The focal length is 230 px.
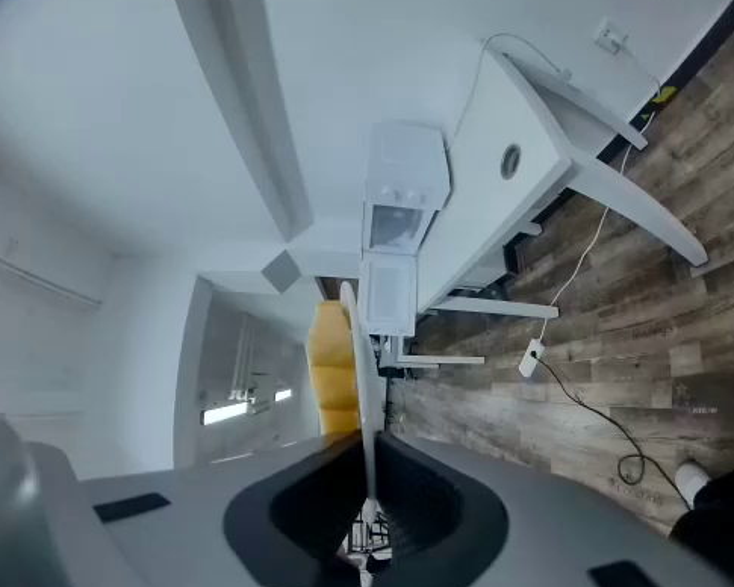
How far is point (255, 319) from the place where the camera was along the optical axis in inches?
134.04

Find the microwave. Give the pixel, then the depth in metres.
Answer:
[400, 224], 0.847 metres

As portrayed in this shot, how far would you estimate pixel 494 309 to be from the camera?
0.95m

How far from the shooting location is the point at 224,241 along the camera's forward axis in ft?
4.22

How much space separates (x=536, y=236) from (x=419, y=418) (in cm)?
288.2

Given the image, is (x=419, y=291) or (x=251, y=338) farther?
(x=251, y=338)

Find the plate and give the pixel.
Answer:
(368, 401)

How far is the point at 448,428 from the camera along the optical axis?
2027mm

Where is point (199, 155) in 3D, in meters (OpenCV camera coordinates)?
(-0.630, -0.529, 0.698)

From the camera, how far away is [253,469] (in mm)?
58

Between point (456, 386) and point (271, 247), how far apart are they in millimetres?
2023

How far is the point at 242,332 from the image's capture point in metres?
3.17

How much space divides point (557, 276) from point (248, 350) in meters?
3.68

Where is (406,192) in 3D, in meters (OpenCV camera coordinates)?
(0.108, -0.287, 0.621)

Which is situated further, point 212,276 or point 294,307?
point 294,307

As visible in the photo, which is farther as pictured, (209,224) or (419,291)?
(209,224)

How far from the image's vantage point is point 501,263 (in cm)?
134.6

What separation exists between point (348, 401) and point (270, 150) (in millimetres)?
1106

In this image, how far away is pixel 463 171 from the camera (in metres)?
0.54
